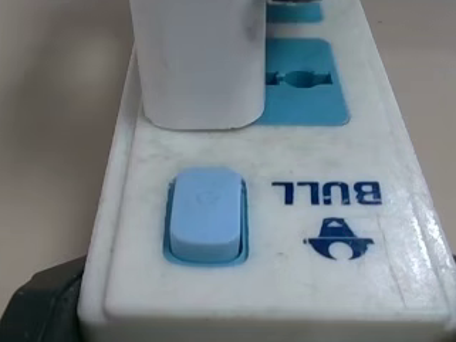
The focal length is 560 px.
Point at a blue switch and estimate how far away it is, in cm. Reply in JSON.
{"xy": [208, 216], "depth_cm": 8.7}
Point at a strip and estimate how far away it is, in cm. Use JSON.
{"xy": [276, 243], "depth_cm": 8.8}
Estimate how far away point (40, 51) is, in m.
0.184
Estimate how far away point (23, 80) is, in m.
0.173
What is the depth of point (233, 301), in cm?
8.1
